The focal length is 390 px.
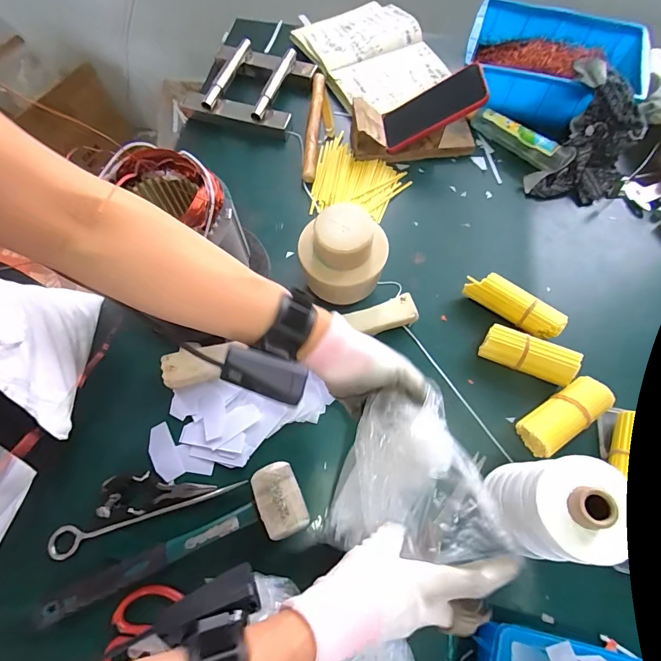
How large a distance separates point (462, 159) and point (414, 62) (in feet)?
0.72

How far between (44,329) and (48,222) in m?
0.25

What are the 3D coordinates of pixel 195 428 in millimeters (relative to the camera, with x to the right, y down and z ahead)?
(-167, 122, 485)

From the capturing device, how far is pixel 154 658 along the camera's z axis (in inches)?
9.55

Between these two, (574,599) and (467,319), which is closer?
(574,599)

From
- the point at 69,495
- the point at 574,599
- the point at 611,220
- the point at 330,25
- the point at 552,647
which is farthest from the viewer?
the point at 330,25

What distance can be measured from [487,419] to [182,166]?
472 millimetres

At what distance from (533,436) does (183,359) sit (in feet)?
1.41

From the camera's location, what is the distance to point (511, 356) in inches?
19.43

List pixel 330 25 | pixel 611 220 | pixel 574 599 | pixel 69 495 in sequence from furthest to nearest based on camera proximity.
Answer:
pixel 330 25 > pixel 611 220 > pixel 69 495 > pixel 574 599

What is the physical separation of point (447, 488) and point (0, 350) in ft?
1.39

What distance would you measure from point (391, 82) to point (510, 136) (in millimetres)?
234

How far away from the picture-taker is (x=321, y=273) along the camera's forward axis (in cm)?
47.8

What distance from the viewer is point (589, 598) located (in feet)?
1.33

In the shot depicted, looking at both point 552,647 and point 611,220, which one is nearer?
point 552,647

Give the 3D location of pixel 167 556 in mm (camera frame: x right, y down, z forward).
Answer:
(-171, 236, 408)

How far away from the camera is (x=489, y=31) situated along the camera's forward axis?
73.4 centimetres

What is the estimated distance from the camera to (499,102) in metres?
0.68

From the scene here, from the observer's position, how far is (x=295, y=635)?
0.25 meters

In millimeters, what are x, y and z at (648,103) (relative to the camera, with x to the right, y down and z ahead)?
(530, -377, 649)

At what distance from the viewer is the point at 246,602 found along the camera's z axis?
0.941ft

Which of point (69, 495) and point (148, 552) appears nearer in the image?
point (148, 552)

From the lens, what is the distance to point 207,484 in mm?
459
